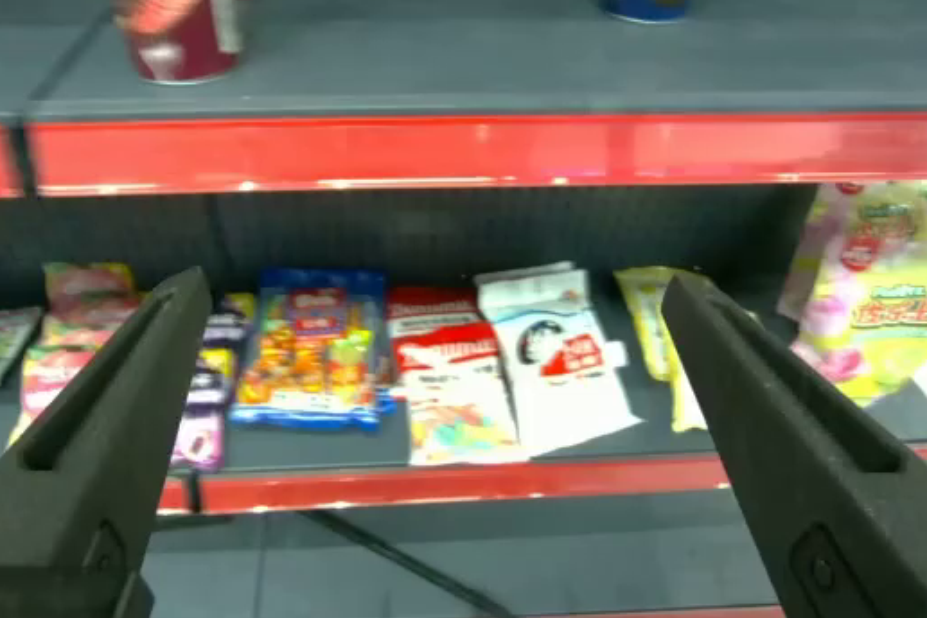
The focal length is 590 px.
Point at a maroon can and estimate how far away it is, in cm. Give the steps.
Location: (175, 18)
Opposite edges: (126, 35), (239, 35)
Span in the image = 239 - 126 = 113 px
True span ≈ 6.6 cm
Distance = focal length * true span / span in the image = 590 * 6.6 / 113 = 34.5 cm
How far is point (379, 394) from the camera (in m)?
0.676
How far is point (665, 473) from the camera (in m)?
0.662
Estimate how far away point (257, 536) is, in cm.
96.5
